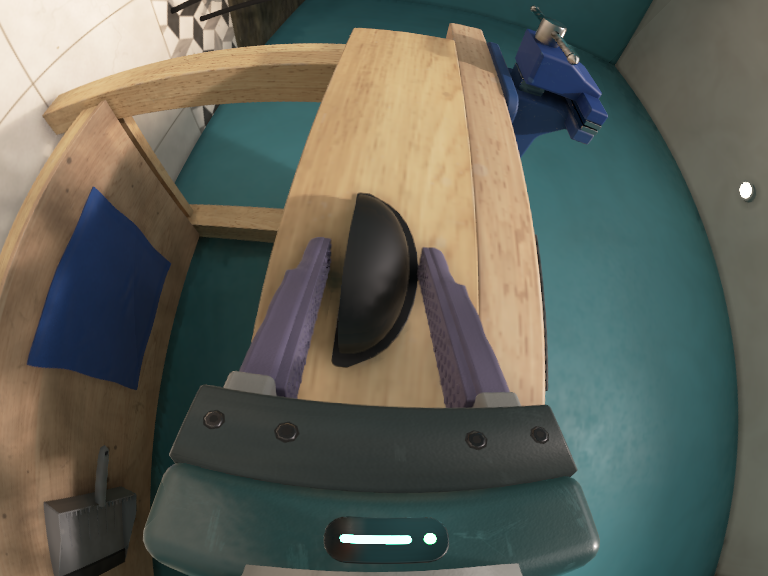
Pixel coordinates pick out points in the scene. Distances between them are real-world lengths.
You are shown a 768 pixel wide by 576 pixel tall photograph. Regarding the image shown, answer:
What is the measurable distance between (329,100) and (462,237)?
15.6cm

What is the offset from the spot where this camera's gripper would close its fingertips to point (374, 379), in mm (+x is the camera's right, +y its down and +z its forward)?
(0, 61, -16)

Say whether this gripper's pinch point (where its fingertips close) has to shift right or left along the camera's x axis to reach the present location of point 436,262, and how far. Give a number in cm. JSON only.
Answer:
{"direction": "right", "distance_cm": 2.9}

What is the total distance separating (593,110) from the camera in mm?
258

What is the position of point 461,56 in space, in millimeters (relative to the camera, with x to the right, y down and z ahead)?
(92, -275, 301)

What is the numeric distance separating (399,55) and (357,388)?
30.4cm

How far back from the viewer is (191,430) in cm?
4.9

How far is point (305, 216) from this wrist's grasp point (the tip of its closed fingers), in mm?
51

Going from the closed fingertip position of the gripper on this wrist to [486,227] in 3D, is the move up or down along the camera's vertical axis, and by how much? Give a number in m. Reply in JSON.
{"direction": "up", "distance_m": 0.025}

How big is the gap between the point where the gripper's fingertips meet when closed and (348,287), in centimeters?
3.3

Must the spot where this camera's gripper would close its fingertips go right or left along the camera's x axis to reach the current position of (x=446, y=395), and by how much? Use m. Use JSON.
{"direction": "right", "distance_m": 0.025}

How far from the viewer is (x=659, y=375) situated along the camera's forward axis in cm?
81.8

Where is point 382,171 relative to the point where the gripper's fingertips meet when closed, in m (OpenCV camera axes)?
(0.004, -0.059, 0.031)

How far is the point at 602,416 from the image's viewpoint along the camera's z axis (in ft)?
2.498

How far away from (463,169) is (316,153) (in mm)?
102

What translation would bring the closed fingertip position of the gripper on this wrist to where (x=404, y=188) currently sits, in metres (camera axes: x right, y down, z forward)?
(0.018, -0.046, 0.027)

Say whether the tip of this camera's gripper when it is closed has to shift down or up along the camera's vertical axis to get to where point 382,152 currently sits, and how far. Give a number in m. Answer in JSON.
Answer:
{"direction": "up", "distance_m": 0.076}

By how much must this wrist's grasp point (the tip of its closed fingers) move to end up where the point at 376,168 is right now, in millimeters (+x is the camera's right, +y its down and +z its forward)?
(0, -62, 32)

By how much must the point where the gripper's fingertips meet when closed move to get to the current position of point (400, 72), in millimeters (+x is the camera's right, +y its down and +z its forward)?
(20, -182, 79)

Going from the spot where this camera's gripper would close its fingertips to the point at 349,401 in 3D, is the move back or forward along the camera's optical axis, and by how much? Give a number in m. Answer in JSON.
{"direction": "back", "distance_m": 0.021}
